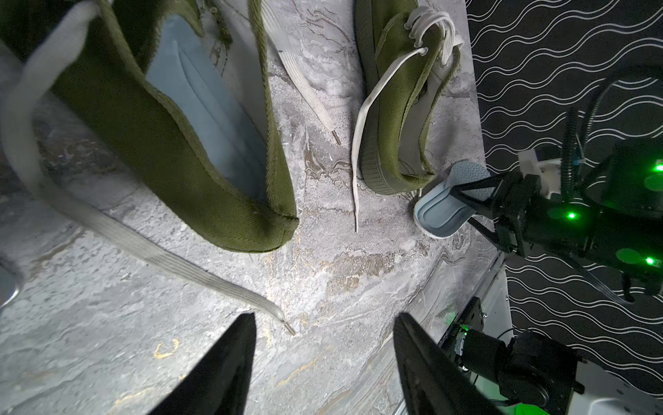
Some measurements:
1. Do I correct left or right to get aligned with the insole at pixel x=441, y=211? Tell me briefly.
Relative to my fingers, the insole at pixel x=441, y=211 is on my right.
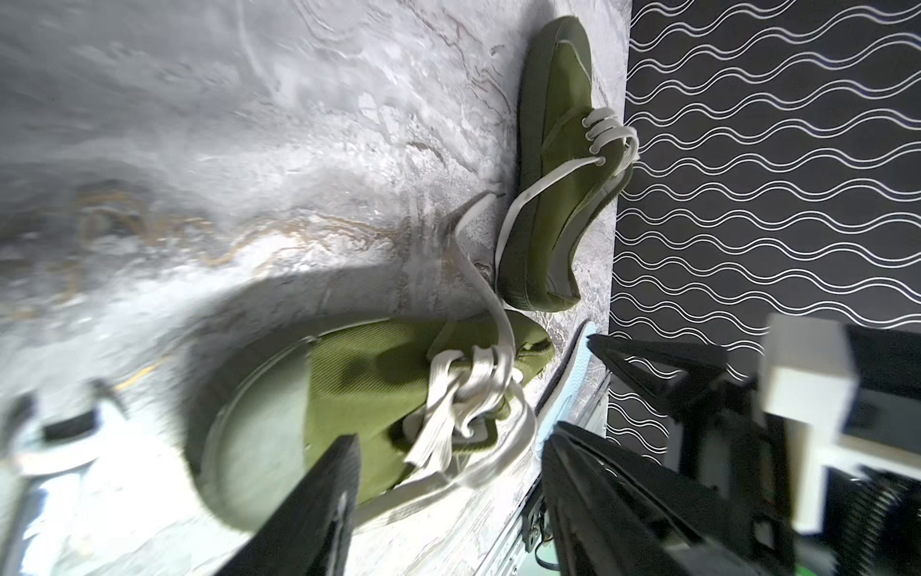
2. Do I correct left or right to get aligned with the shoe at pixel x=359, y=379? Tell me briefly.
Relative to my fingers, the shoe at pixel x=359, y=379 is on my left.
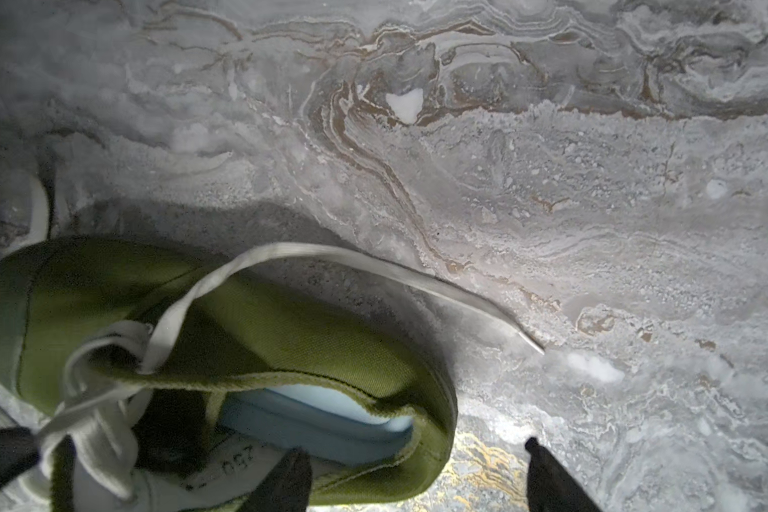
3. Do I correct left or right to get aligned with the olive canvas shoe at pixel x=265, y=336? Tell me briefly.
Relative to my fingers, the olive canvas shoe at pixel x=265, y=336 is on my left.
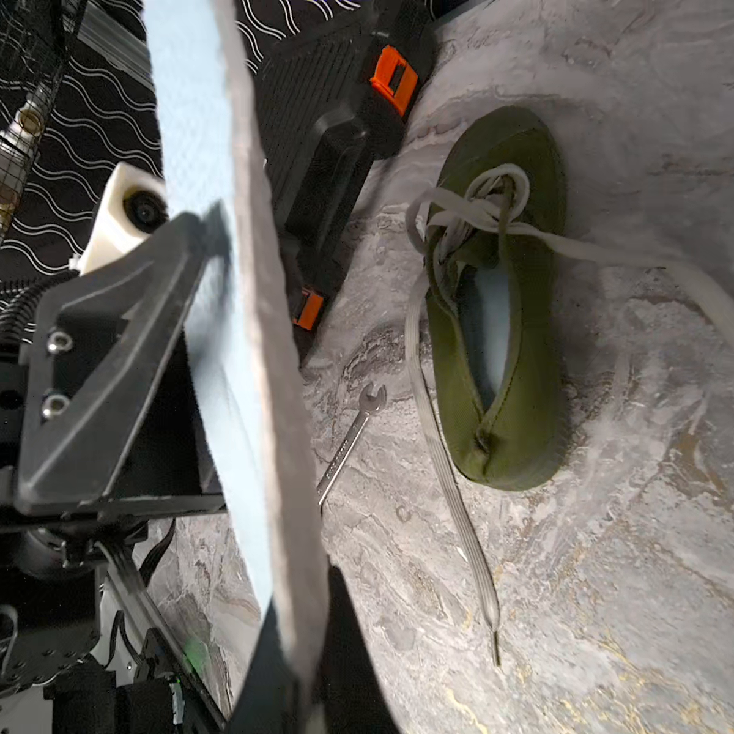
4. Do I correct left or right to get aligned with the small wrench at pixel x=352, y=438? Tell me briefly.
Relative to my fingers, the small wrench at pixel x=352, y=438 is on my right.
